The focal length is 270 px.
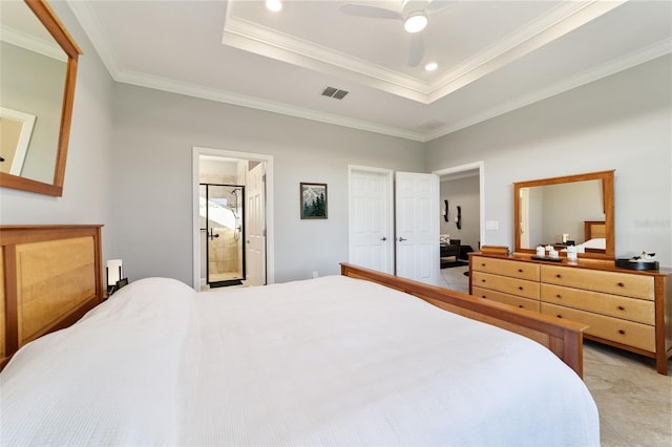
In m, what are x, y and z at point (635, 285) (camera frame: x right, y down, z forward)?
(2.49, 0.52, 2.22)

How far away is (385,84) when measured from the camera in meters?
3.16

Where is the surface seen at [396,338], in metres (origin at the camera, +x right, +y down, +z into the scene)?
(0.26, 0.50, 1.17)

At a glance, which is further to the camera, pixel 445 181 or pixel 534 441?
pixel 445 181

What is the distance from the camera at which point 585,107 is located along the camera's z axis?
114 inches

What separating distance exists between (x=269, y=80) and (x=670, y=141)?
12.6 feet

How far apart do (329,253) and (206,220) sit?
3105 millimetres

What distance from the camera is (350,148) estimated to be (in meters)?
4.14

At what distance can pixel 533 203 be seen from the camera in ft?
11.0

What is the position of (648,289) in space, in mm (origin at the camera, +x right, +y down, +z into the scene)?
(2520, 529, 2158)

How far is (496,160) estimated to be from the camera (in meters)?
3.75

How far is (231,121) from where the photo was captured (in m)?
3.32

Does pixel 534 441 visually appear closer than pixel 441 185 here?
Yes

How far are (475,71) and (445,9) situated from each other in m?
1.13

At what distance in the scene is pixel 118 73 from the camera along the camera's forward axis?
8.95 ft

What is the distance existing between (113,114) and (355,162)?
2.96m

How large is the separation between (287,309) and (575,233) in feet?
10.8

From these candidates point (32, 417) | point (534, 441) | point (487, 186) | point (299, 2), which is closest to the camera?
point (32, 417)

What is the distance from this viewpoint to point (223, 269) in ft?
19.0

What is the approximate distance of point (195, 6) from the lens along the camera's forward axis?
196 centimetres

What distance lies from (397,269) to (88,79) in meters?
4.15

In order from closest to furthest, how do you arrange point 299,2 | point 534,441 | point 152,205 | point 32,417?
point 32,417, point 534,441, point 299,2, point 152,205
